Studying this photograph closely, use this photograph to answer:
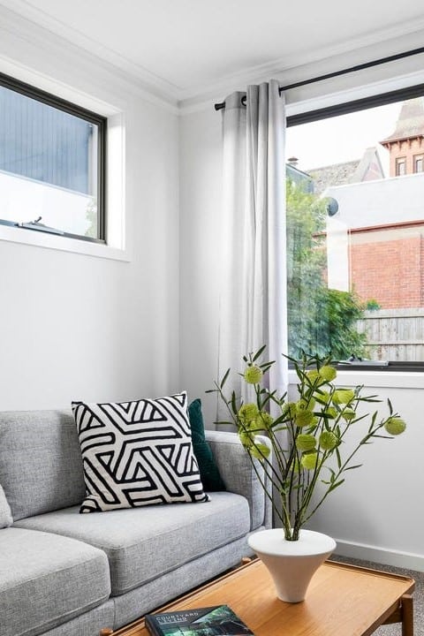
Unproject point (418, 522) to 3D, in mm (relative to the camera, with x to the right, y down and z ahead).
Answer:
(999, 991, 3059)

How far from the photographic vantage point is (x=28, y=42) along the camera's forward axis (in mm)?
2996

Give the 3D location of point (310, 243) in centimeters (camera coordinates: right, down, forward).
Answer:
(56, -42, 358)

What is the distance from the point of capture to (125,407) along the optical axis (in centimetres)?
271

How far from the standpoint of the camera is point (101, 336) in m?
3.31

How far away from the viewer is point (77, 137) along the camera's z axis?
3.45 metres

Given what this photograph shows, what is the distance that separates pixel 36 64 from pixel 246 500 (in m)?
2.26

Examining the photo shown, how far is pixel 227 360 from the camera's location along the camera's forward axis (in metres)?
3.47

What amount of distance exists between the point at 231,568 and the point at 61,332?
1.35 m

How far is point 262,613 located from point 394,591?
41cm

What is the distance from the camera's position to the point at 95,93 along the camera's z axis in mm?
3365

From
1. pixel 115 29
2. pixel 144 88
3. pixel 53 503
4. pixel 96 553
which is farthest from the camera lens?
pixel 144 88

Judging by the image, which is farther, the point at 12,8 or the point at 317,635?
the point at 12,8

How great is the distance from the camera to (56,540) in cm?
207

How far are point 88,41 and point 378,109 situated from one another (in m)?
1.56

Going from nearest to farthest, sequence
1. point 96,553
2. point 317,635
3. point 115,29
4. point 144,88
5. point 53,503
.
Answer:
point 317,635 < point 96,553 < point 53,503 < point 115,29 < point 144,88

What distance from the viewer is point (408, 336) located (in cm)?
325

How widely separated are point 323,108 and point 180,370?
68.4 inches

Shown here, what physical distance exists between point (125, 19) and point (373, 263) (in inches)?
68.8

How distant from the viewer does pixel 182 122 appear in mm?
3947

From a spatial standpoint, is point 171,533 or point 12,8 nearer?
point 171,533

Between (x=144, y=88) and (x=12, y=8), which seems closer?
(x=12, y=8)

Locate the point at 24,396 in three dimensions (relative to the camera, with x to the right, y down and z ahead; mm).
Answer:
(-861, 359, 2896)
